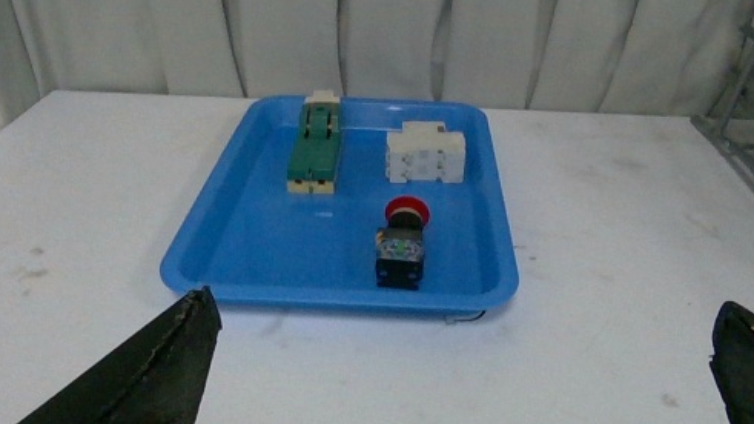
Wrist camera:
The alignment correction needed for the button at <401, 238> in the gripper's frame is 1 cm left and 22 cm down.
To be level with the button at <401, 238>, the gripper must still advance 31 cm.
